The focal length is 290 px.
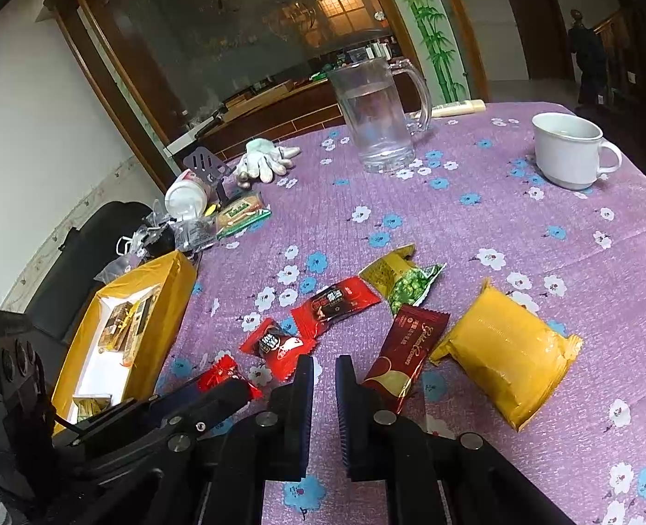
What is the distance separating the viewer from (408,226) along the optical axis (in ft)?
0.859

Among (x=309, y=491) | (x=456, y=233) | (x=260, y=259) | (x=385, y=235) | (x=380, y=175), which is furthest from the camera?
(x=380, y=175)

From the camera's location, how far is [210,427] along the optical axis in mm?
116

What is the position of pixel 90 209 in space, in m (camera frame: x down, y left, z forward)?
(-0.342, 1.325, 1.210)

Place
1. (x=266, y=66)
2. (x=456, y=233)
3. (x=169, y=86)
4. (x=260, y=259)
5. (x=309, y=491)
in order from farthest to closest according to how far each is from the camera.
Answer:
(x=169, y=86)
(x=266, y=66)
(x=260, y=259)
(x=456, y=233)
(x=309, y=491)

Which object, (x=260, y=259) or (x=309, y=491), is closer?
(x=309, y=491)

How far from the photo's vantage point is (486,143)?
320 mm

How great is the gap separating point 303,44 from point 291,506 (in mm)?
1422

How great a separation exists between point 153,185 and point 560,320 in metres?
2.062

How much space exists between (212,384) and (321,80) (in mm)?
1118

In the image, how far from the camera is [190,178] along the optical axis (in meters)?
0.486

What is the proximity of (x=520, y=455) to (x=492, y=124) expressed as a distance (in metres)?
0.438

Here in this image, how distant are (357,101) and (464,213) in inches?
7.36

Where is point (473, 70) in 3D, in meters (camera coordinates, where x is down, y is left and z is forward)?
(-0.768, -0.582, 0.813)

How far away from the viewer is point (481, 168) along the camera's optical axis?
0.937ft

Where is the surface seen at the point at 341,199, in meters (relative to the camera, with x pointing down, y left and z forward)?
(-0.077, -0.023, 0.342)

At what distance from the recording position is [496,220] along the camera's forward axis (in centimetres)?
22.3

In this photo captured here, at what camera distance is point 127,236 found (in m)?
1.197

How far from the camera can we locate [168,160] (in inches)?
58.70

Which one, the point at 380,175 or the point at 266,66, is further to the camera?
the point at 266,66

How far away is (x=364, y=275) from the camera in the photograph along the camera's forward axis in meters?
0.229

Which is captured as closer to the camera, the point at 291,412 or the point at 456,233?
the point at 291,412

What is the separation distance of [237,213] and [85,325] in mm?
310
